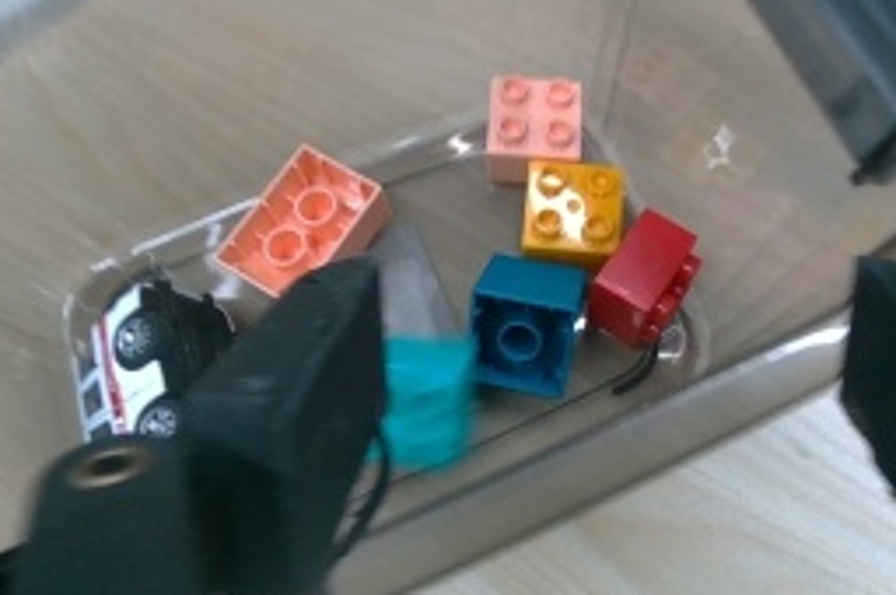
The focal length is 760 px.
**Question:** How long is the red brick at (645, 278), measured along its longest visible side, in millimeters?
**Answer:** Somewhere around 41 millimeters.

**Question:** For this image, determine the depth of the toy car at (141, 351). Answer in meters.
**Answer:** Estimated at 0.206 meters.

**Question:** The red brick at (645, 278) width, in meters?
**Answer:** Just about 0.025 meters.

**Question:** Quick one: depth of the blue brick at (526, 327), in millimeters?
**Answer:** Maybe 236 millimeters.

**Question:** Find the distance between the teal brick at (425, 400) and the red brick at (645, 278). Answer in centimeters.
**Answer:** Around 7.4 centimeters.

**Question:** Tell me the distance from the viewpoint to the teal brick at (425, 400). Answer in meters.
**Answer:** I'd estimate 0.221 meters.

